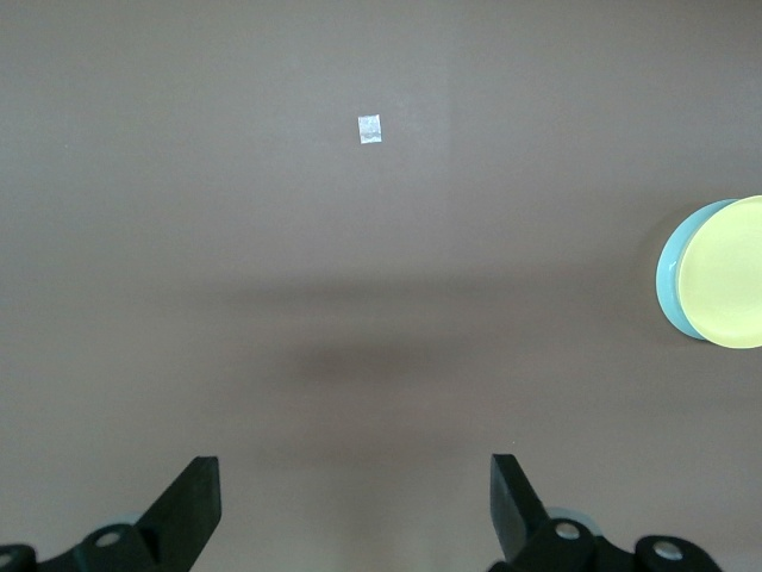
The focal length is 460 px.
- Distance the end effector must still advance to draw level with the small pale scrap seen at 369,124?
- 0.378 meters.
